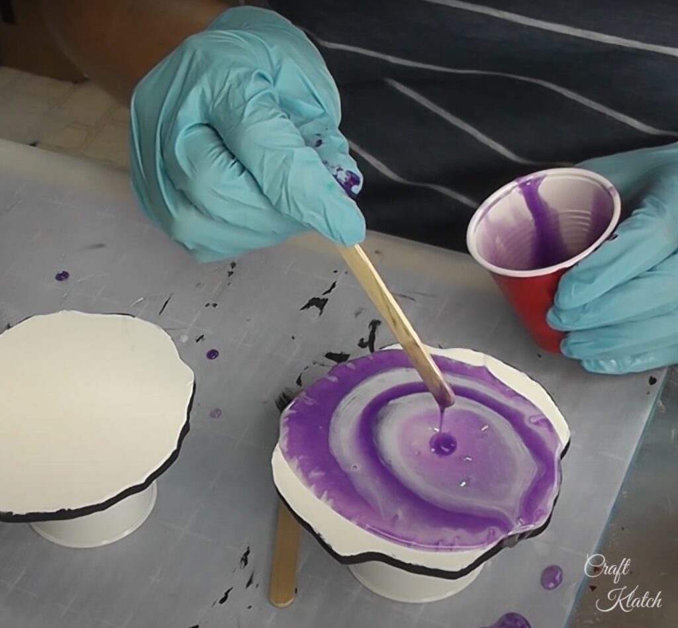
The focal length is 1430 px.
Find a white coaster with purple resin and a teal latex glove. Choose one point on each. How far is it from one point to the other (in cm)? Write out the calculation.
White coaster with purple resin: at (421, 467), depth ≈ 54.2 cm
Teal latex glove: at (243, 139), depth ≈ 56.5 cm
Gap across the image ≈ 14.5 cm
Depth gap = 56.5 - 54.2 = 2.3 cm
Straight-line distance = sqrt(gap across the image^2 + depth gap^2) = sqrt(14.5^2 + 2.3^2) = 14.7 cm
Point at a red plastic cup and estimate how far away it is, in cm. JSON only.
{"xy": [541, 238], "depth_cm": 60.6}
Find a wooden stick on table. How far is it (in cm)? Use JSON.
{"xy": [285, 558], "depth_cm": 54.7}
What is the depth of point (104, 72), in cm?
79.2
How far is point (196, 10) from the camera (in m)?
0.76
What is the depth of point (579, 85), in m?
0.66
